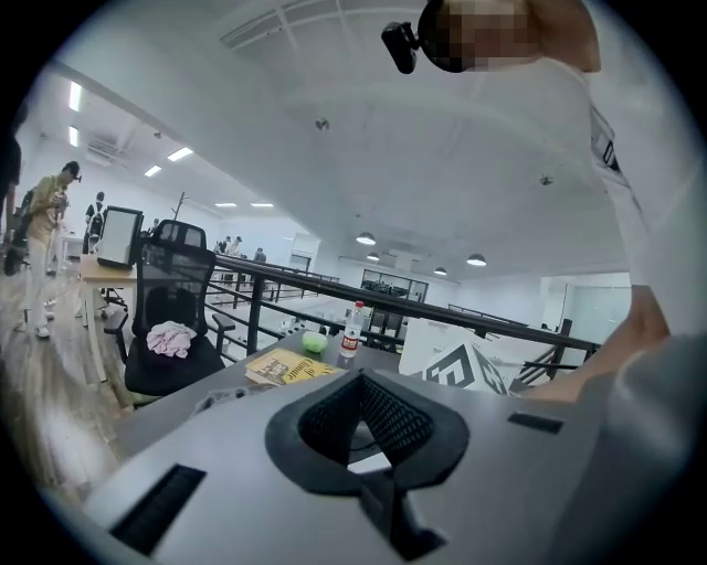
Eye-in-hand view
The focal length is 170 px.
From the lens, the spot at pixel 272,306 is about 0.98 metres away.
In this photo, of the spot at pixel 442,318 and the spot at pixel 487,161, the one closer to the camera is the spot at pixel 442,318.
Straight-line distance, the spot at pixel 487,161 to the spot at pixel 272,306: 3.64 metres.
The spot at pixel 319,203 has a depth from the camera of 3.92 metres.
